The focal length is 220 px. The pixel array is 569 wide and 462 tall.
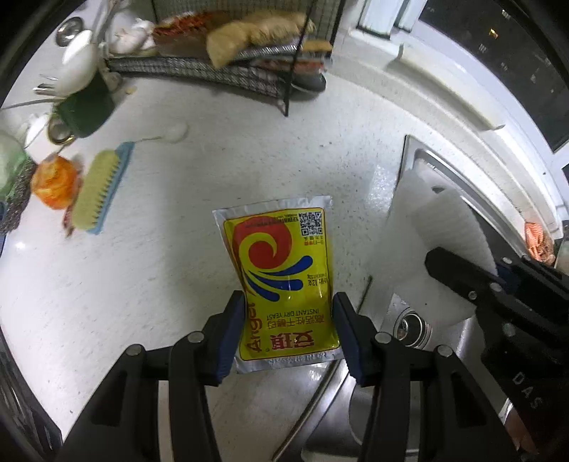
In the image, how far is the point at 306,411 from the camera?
0.128m

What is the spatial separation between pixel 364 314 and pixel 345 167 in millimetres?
128

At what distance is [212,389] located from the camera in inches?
5.00

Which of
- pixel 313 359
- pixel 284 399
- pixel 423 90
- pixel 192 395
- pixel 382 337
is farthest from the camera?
pixel 423 90

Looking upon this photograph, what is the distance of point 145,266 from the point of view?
145 millimetres

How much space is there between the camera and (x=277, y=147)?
0.603 feet

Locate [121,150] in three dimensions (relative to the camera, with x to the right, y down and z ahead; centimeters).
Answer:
(-17.6, -9.3, 16.8)

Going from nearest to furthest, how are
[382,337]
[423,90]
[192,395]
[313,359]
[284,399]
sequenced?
[192,395] < [382,337] < [313,359] < [284,399] < [423,90]

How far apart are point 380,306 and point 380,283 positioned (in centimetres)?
1.9

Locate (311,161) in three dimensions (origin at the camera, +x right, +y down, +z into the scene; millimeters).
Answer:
(22, -68, 184)

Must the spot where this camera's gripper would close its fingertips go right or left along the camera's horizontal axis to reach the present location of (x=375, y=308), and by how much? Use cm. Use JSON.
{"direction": "right", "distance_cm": 6.9}

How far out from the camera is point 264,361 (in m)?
0.105

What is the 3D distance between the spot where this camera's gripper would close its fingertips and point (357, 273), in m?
0.063

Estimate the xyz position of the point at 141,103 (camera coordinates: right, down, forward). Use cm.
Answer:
(-18.1, -16.8, 18.7)

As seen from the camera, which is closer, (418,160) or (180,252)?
(180,252)

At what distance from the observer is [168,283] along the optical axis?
0.144m

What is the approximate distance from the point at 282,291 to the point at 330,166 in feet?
0.411

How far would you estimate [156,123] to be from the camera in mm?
180

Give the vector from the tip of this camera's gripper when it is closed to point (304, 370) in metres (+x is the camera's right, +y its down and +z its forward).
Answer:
(0.013, 0.062, 0.008)

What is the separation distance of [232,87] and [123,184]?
15.9 centimetres

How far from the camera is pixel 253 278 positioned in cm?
11.1

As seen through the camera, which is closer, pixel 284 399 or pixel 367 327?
pixel 367 327

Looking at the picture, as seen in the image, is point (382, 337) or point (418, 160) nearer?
point (382, 337)

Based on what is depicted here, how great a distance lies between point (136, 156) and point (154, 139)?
24 mm

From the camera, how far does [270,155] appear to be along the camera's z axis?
0.181 meters

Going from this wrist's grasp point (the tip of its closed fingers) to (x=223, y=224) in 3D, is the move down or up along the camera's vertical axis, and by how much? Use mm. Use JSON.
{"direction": "up", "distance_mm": 42}

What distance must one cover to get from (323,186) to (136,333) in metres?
0.197
